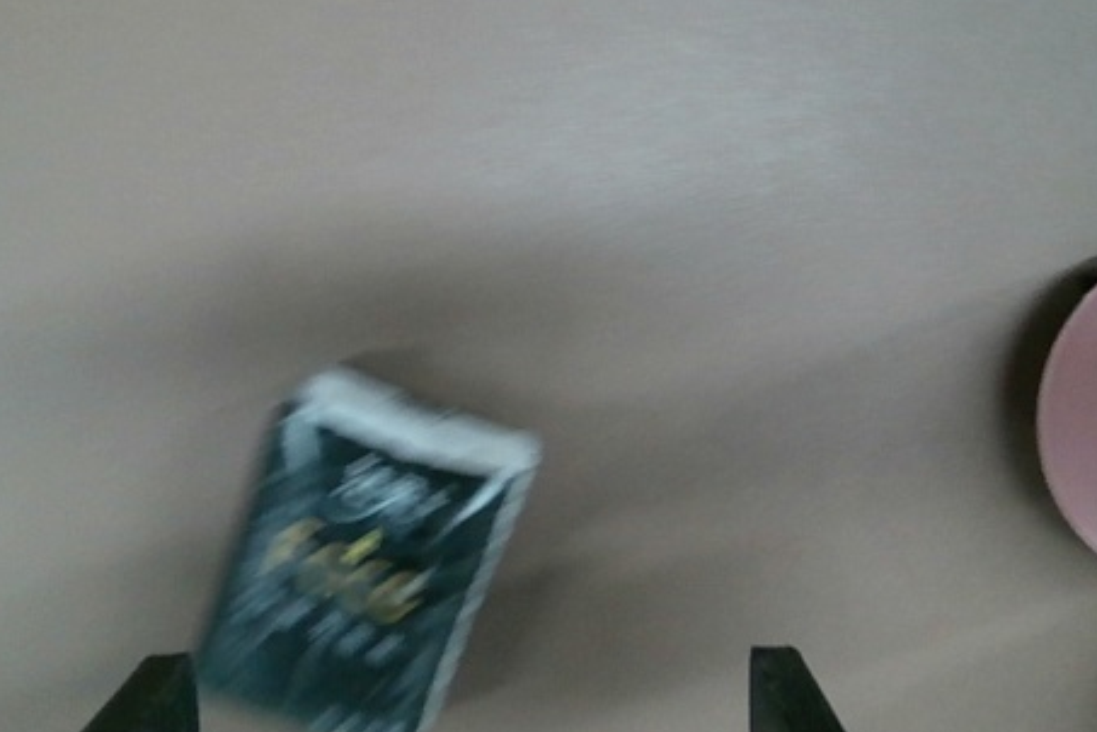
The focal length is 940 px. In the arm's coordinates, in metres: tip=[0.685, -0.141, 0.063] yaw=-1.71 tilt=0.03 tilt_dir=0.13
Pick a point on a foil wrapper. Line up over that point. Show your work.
Foil wrapper: pixel (371, 568)
Where the gripper would land: (486, 584)
Error right in the image ≈ -0.025 m
Error up in the image ≈ 0.005 m
Image right, in the arm's axes = (cos(yaw), sin(yaw)) = (cos(-1.71), sin(-1.71)) = (-0.139, -0.990)
Image up, in the arm's axes = (-sin(yaw), cos(yaw)) = (0.990, -0.139)
Move = error right × image right + error up × image up = -0.025 × (-0.139, -0.990) + 0.005 × (0.990, -0.139) = (0.008, 0.024) m
New position = tip + move = (0.685, -0.141) + (0.008, 0.024) = (0.693, -0.117) m
Distance to move = √(0.008² + 0.024²) = 0.025 m
Lined up already (within 0.02 m)? 0.025 ≥ 0.02, so no
